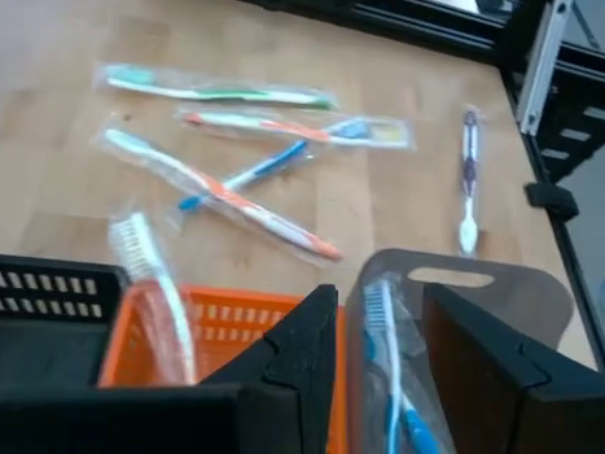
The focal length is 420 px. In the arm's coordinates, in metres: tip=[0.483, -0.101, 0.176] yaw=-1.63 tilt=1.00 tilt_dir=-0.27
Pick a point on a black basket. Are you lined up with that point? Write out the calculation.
Black basket: pixel (17, 311)
Going straight down, the gripper lands at: (268, 422)
Gap right in the picture: about -0.143 m
Gap up in the picture: about 0.047 m
Picture right, in the arm's axes = (cos(yaw), sin(yaw)) = (cos(-1.63), sin(-1.63)) = (-0.059, -0.998)
Picture up, in the arm's axes = (-sin(yaw), cos(yaw)) = (0.998, -0.059)
Move = gap right * picture right + gap up * picture up = -0.143 * (-0.059, -0.998) + 0.047 * (0.998, -0.059) = (0.055, 0.140) m
Goal = tip + move = (0.483, -0.101) + (0.055, 0.140) = (0.538, 0.039) m
Distance to move = sqrt(0.055^2 + 0.140^2) = 0.150 m
Lined up (within 0.02 m)? 0.150 >= 0.02, so no
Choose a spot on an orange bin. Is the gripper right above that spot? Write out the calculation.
Orange bin: pixel (236, 315)
Going straight down, the gripper lands at: (268, 422)
Gap right in the picture: about -0.028 m
Gap up in the picture: about 0.046 m
Picture right, in the arm's axes = (cos(yaw), sin(yaw)) = (cos(-1.63), sin(-1.63)) = (-0.059, -0.998)
Picture up, in the arm's axes = (-sin(yaw), cos(yaw)) = (0.998, -0.059)
Move = gap right * picture right + gap up * picture up = -0.028 * (-0.059, -0.998) + 0.046 * (0.998, -0.059) = (0.048, 0.025) m
Goal = tip + move = (0.483, -0.101) + (0.048, 0.025) = (0.531, -0.076) m
Distance to move = sqrt(0.048^2 + 0.025^2) = 0.054 m
Lined up (within 0.02 m)? 0.054 >= 0.02, so no
